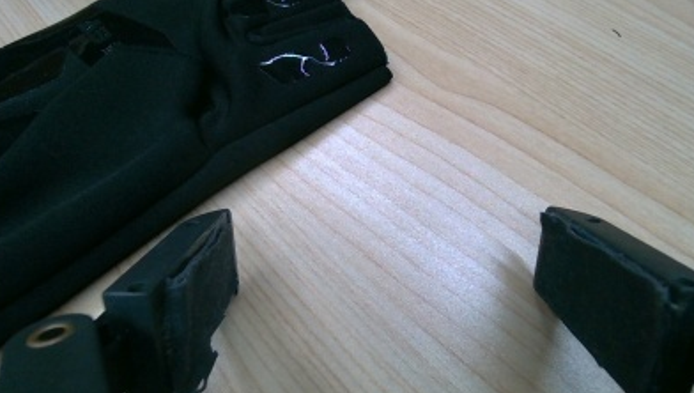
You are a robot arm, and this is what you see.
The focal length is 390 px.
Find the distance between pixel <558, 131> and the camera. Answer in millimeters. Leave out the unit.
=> 130
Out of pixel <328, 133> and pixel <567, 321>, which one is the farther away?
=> pixel <328, 133>
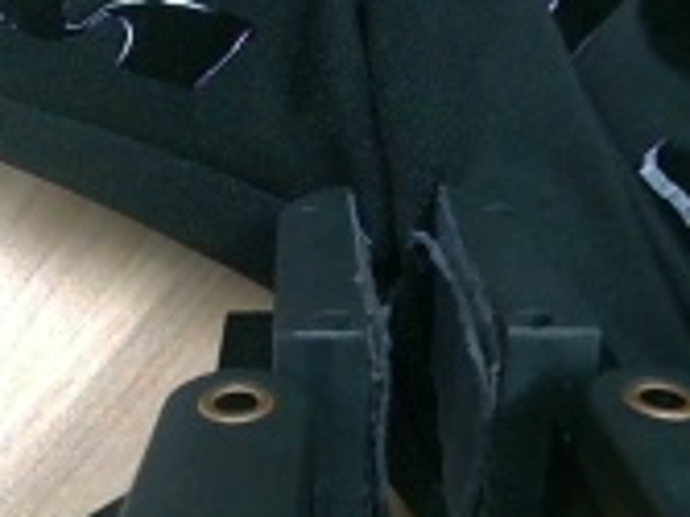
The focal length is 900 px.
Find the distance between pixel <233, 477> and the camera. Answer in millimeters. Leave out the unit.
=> 66
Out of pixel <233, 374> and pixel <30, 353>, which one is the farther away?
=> pixel <30, 353>
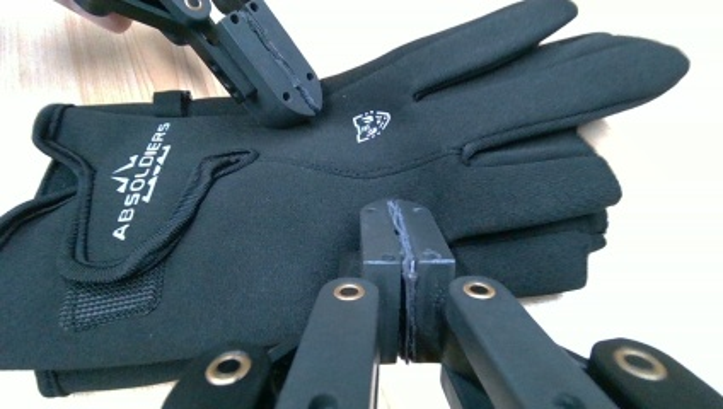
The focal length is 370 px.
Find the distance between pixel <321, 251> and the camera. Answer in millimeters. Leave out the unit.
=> 100
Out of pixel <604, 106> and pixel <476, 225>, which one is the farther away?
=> pixel <604, 106>
